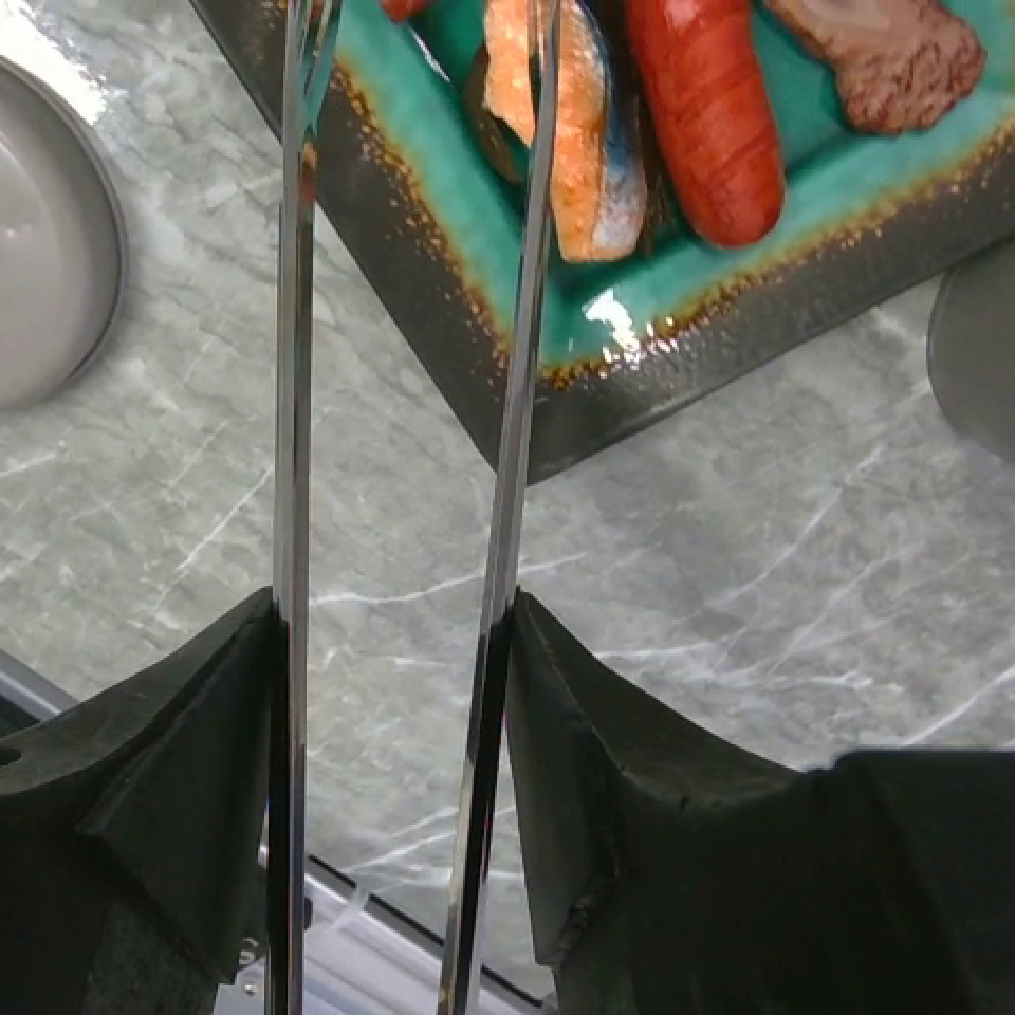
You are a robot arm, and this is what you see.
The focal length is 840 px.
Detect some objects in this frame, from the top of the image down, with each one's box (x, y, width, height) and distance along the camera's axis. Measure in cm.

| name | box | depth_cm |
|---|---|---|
| red sausage | [624, 0, 161, 247] | 20.6 |
| brown meat piece | [765, 0, 220, 135] | 21.7 |
| salmon piece | [484, 0, 163, 262] | 21.6 |

